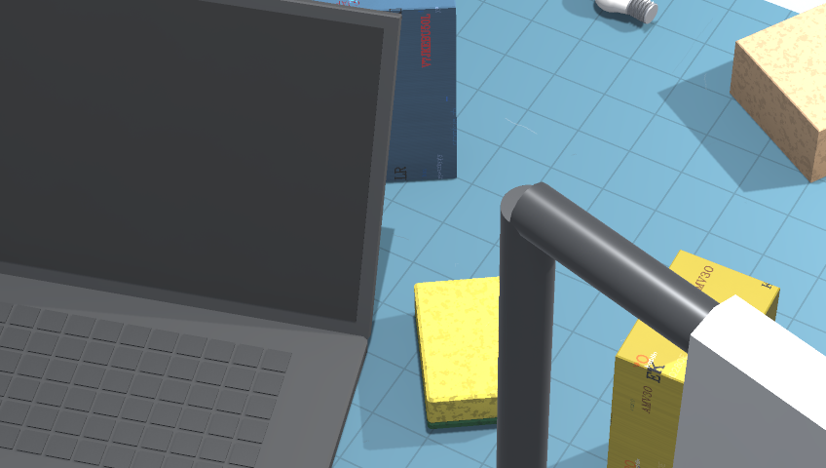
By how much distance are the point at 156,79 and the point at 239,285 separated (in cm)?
14.5

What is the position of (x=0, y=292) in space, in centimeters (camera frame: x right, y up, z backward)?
(-27.3, -3.8, -160.9)

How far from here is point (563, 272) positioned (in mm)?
1627

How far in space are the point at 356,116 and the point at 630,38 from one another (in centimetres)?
31.6

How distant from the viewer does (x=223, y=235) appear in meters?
1.575

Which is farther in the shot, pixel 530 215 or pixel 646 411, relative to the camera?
pixel 646 411

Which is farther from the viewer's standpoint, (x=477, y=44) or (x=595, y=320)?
(x=477, y=44)

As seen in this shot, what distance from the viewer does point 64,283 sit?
1611 mm

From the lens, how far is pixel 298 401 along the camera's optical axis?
1.546 m

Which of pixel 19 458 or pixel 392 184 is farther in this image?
pixel 392 184

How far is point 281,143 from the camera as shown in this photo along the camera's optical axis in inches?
60.83

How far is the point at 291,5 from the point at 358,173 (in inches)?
4.52

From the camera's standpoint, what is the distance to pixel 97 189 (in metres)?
1.583

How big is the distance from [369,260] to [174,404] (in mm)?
154

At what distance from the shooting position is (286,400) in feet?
5.074

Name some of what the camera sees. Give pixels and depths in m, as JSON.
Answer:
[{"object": "sponge", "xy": [459, 350], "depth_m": 1.546}]

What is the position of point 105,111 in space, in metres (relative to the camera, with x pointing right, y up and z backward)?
(-0.198, 0.079, -1.563)

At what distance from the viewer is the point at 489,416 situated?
153.9 cm
